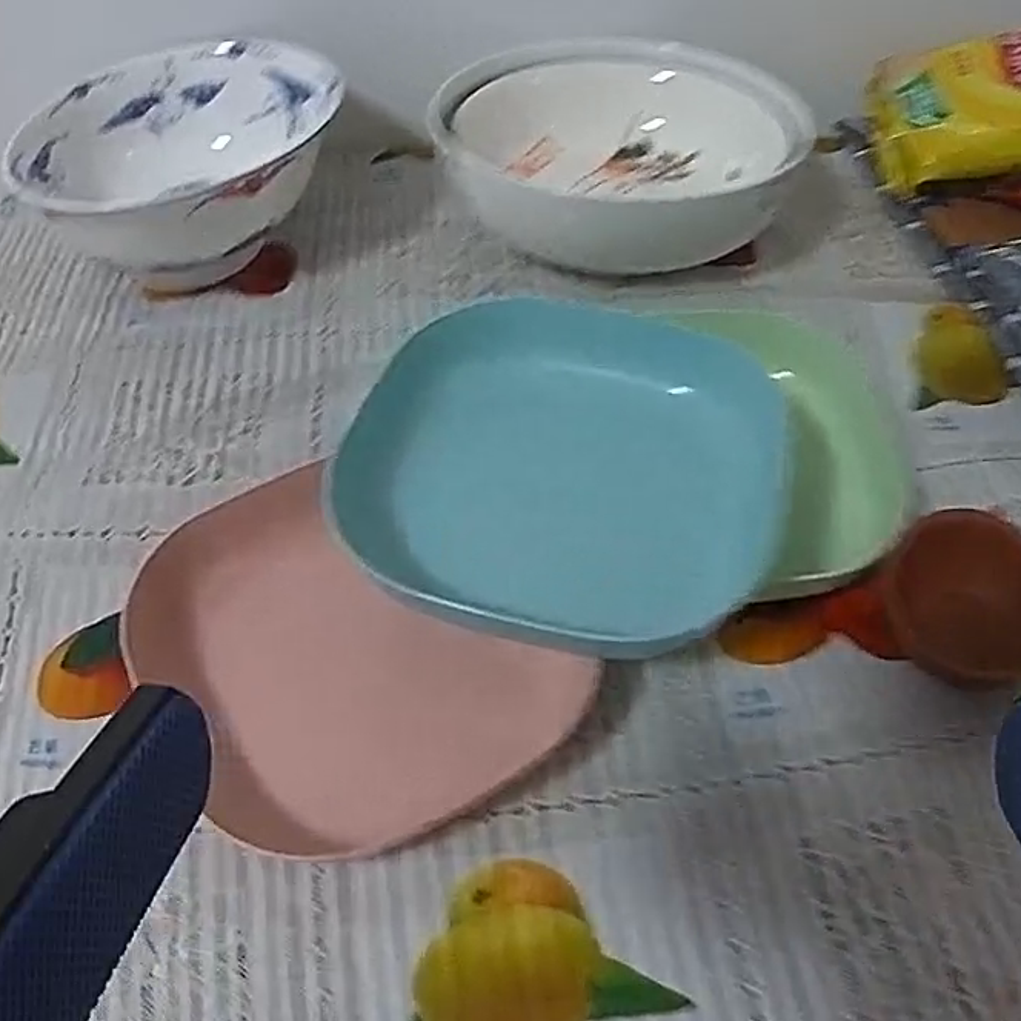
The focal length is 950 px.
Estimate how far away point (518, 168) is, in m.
0.518
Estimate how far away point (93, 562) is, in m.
0.327
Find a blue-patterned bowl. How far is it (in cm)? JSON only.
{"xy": [162, 165], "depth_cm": 49.0}
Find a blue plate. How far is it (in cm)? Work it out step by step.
Position in the image: (546, 471)
Opposite edges: (355, 421), (781, 527)
Apparent span = √((781 - 355)² + (527 - 421)²) = 439 px
Real span ≈ 14.6 cm
Distance = focal length × real span / apparent span = 950 × 14.6 / 439 = 31.6 cm
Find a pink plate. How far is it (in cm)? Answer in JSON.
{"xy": [368, 720], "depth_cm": 29.1}
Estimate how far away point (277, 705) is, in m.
0.293
